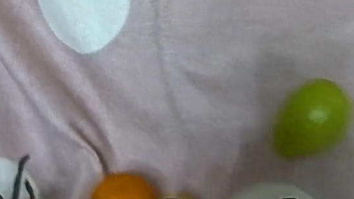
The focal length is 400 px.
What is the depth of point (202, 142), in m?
0.233
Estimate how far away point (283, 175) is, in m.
0.207
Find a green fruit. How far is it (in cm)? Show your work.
Location: (312, 119)
Endpoints: (274, 149), (346, 93)
Apparent span = sqrt((346 - 274)^2 + (149 - 93)^2) = 91 px
Real span ≈ 4.6 cm
Depth = focal length * real span / apparent span = 400 * 4.6 / 91 = 20.2 cm
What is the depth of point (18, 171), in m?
0.237
